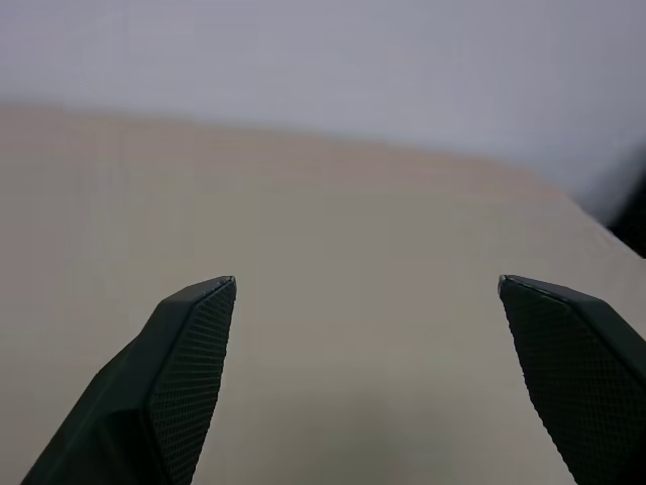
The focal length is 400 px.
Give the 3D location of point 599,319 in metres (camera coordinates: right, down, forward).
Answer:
(0.051, 0.014, 0.071)

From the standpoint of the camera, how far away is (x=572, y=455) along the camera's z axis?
0.074m

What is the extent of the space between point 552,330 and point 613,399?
0.057 ft

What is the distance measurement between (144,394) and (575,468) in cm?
7.7

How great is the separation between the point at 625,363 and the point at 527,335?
0.092 ft

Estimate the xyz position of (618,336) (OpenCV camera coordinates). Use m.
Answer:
(0.051, 0.016, 0.067)

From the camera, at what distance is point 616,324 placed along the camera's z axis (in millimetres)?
70

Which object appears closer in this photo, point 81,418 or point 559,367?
point 81,418

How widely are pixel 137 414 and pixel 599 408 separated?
0.246 feet

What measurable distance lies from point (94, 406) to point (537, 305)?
0.086m

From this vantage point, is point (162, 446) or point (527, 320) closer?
point (162, 446)

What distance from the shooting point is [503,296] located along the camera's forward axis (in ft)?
0.328

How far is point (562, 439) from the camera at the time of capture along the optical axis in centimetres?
7.7

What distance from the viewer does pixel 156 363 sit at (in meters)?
0.063

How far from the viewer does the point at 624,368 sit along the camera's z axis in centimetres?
6.3

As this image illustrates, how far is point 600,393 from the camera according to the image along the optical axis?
68 millimetres

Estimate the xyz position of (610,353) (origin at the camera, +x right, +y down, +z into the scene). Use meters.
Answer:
(0.047, 0.018, 0.064)

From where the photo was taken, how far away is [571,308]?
0.246ft

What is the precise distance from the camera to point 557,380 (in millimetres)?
79
